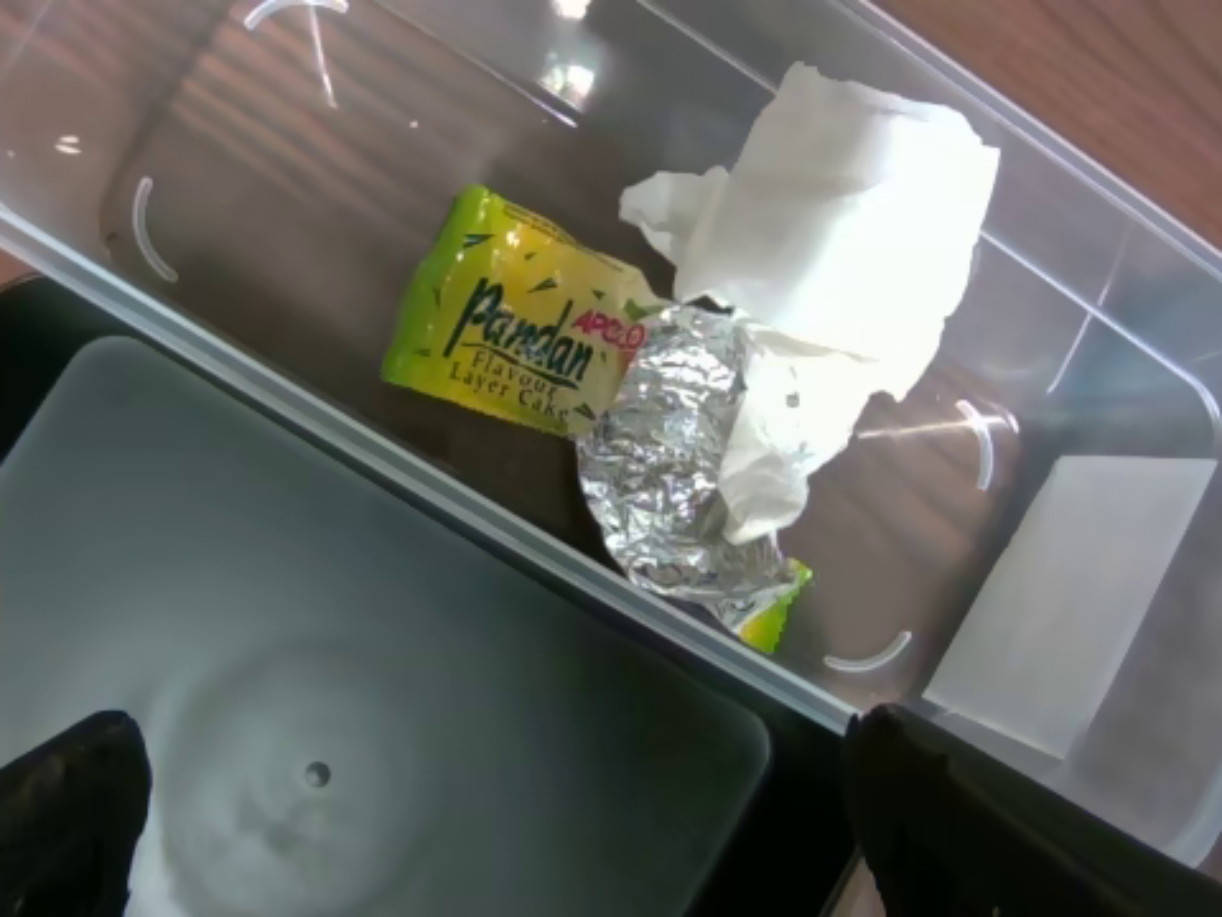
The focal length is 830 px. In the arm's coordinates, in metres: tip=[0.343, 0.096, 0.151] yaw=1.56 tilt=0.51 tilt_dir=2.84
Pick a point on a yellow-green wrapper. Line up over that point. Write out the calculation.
Yellow-green wrapper: pixel (507, 332)
Spot straight below the gripper: (415, 589)
Gap right in the picture: about 0.022 m
Gap up in the picture: about 0.073 m
Picture right, in the arm's axes = (cos(yaw), sin(yaw)) = (cos(1.56), sin(1.56)) = (0.011, 1.000)
Picture up, in the arm's axes = (-sin(yaw), cos(yaw)) = (-1.000, 0.011)
Move = gap right * picture right + gap up * picture up = 0.022 * (0.011, 1.000) + 0.073 * (-1.000, 0.011) = (-0.073, 0.023) m
New position = tip + move = (0.343, 0.096) + (-0.073, 0.023) = (0.270, 0.119) m
Length of the move = sqrt((-0.073)^2 + 0.023^2) = 0.077 m
Lined up to begin with (within 0.02 m)? 0.077 >= 0.02, so no
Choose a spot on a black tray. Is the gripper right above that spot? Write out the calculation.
Black tray: pixel (316, 666)
Spot straight below the gripper: (415, 589)
Gap right in the picture: about -0.029 m
Gap up in the picture: about -0.022 m
Picture right, in the arm's axes = (cos(yaw), sin(yaw)) = (cos(1.56), sin(1.56)) = (0.011, 1.000)
Picture up, in the arm's axes = (-sin(yaw), cos(yaw)) = (-1.000, 0.011)
Move = gap right * picture right + gap up * picture up = -0.029 * (0.011, 1.000) + (-0.022) * (-1.000, 0.011) = (0.022, -0.029) m
New position = tip + move = (0.343, 0.096) + (0.022, -0.029) = (0.365, 0.067) m
Length of the move = sqrt(0.022^2 + (-0.029)^2) = 0.036 m
Lined up (within 0.02 m)? 0.036 >= 0.02, so no
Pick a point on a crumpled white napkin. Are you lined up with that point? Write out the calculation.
Crumpled white napkin: pixel (838, 177)
Spot straight below the gripper: (415, 589)
Gap right in the picture: about 0.087 m
Gap up in the picture: about 0.100 m
Picture right, in the arm's axes = (cos(yaw), sin(yaw)) = (cos(1.56), sin(1.56)) = (0.011, 1.000)
Picture up, in the arm's axes = (-sin(yaw), cos(yaw)) = (-1.000, 0.011)
Move = gap right * picture right + gap up * picture up = 0.087 * (0.011, 1.000) + 0.100 * (-1.000, 0.011) = (-0.099, 0.088) m
New position = tip + move = (0.343, 0.096) + (-0.099, 0.088) = (0.244, 0.184) m
Length of the move = sqrt((-0.099)^2 + 0.088^2) = 0.132 m
Lined up (within 0.02 m)? 0.132 >= 0.02, so no
